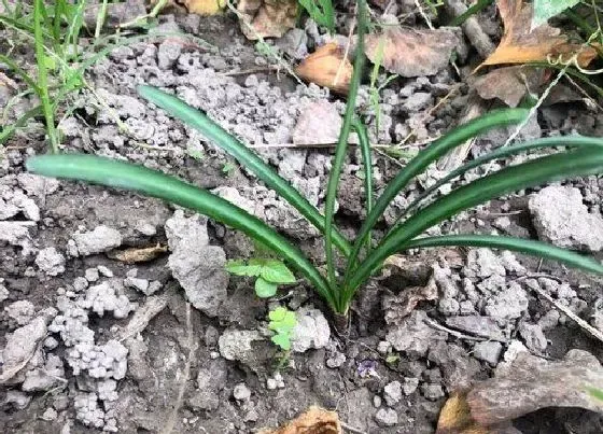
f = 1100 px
Question: Q: distance between the yellow leaf fragment at [327, 68] and the long narrow leaf at [177, 197]?
Answer: Straight line: 19.5 cm.

Question: Hey, how wide's the yellow leaf fragment at [327, 68]?
Answer: That'd be about 2.5 cm.

Question: Can you estimate how wide the gray rock at [197, 263] actually is?
Answer: About 2.8 cm across.

Question: Need to know how long the small green seedling at [263, 274] is before moving on.
Answer: About 3.4 cm.

Question: distance the fallen leaf at [412, 50] and the gray rock at [197, 263]
Answer: Looks like 19.8 cm.

Question: What depth would a depth sensor at the camera report for the yellow leaf fragment at [327, 68]?
Answer: It's 63.5 cm away.

